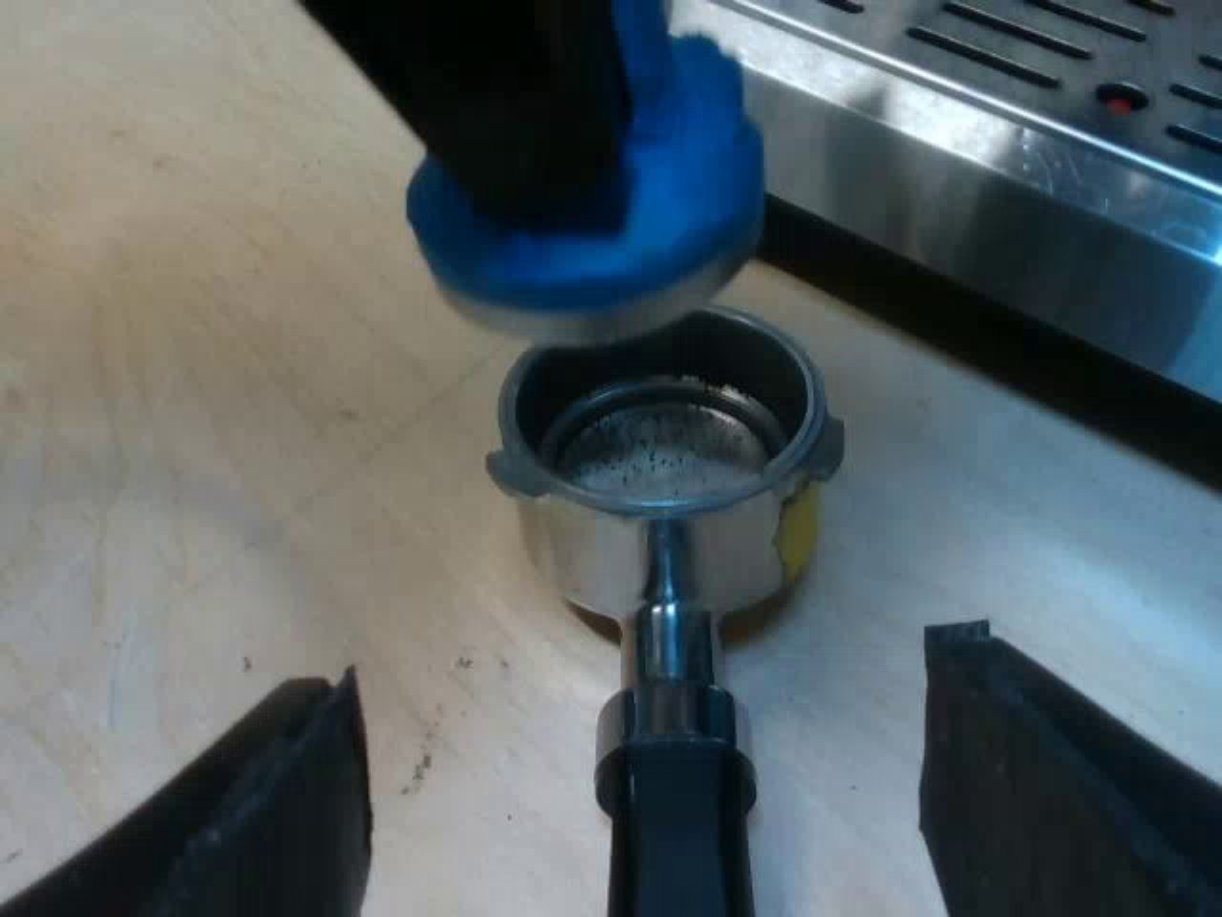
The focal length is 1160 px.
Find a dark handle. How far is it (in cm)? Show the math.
Position in the image: (676, 797)
Endpoints: (613, 828), (745, 828)
Size in pixels = 745 − 613 = 132 px
Actual size ≈ 2.0 cm
Depth = focal length × actual size / size in pixels = 1160 × 2.0 / 132 = 17.6 cm
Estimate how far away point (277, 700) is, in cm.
10.3
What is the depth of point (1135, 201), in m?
0.23
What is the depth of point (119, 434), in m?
0.26
